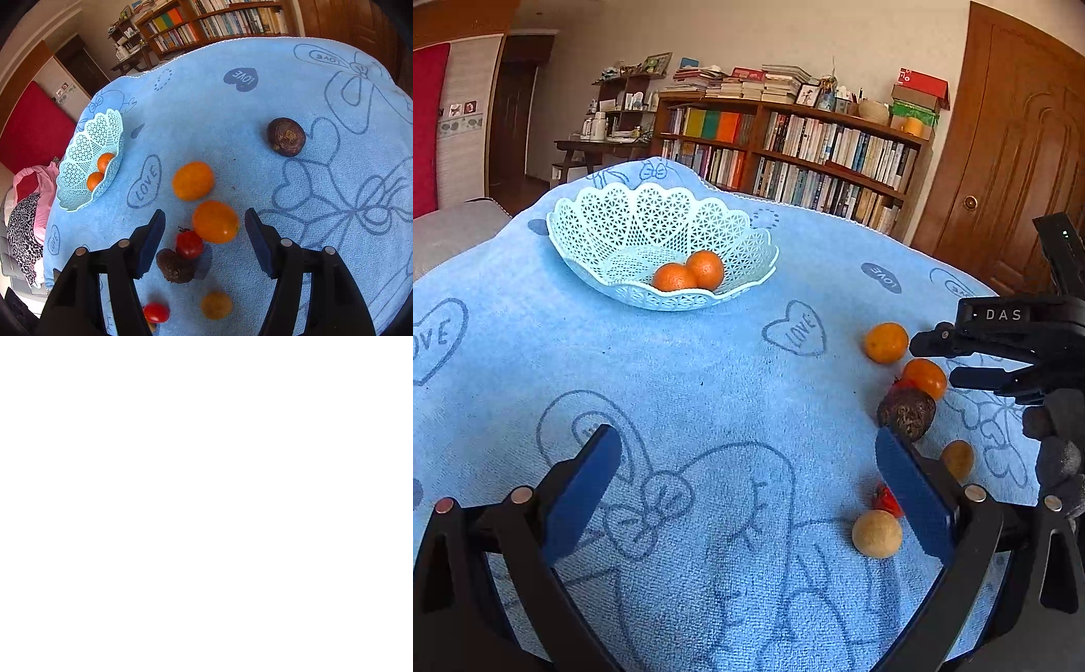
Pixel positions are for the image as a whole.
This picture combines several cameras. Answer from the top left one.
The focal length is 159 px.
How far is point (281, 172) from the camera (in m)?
0.147
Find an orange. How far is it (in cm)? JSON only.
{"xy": [215, 222], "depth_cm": 12.3}
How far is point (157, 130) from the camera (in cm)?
25.4
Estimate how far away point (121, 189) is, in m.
0.228
